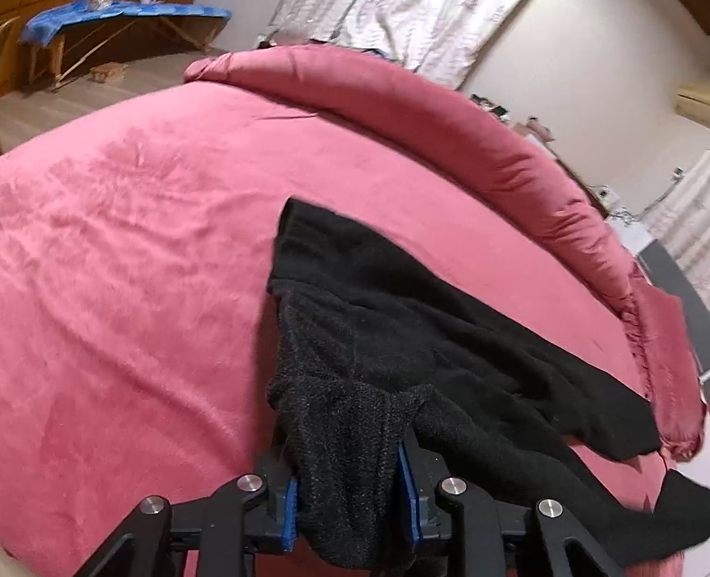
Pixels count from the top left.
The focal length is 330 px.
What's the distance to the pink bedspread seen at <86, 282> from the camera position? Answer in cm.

20.0 cm

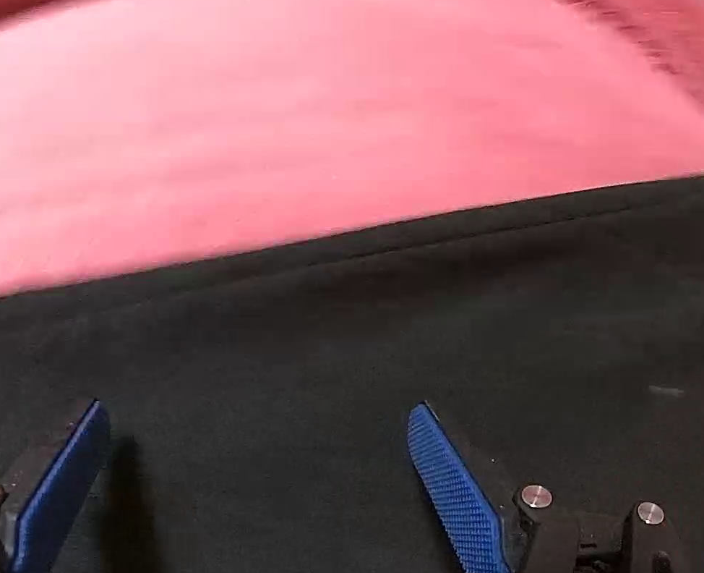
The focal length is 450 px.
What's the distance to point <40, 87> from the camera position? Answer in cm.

25.0 cm

